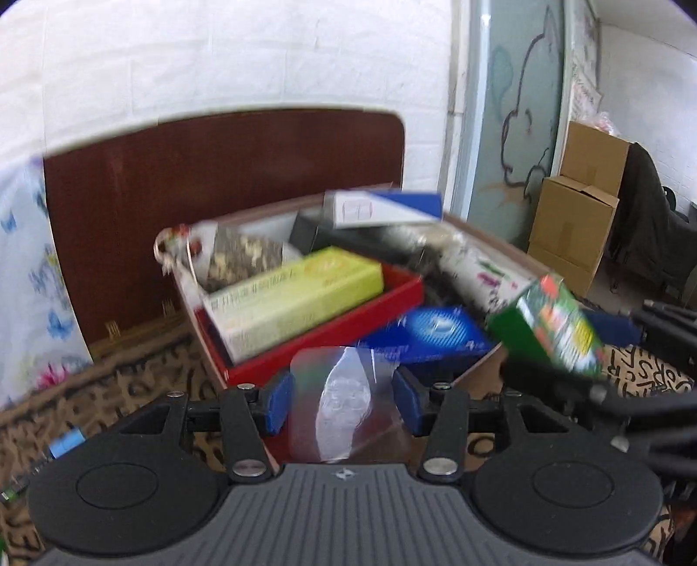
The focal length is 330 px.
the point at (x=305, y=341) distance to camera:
0.16m
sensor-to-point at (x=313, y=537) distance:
0.04m
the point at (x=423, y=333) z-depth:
0.21m
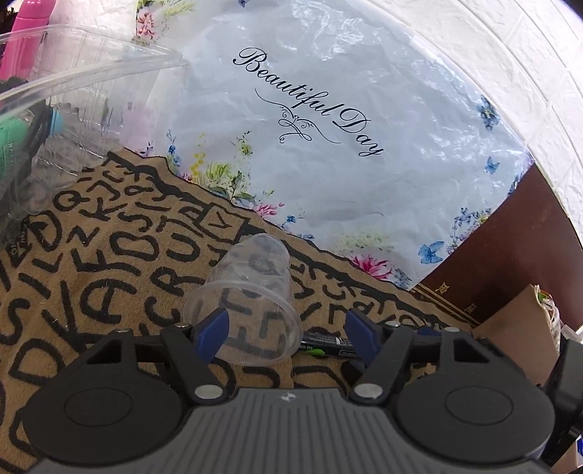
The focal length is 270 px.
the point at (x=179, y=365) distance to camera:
0.07m
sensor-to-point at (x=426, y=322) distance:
0.28m
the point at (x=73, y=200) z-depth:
0.17m
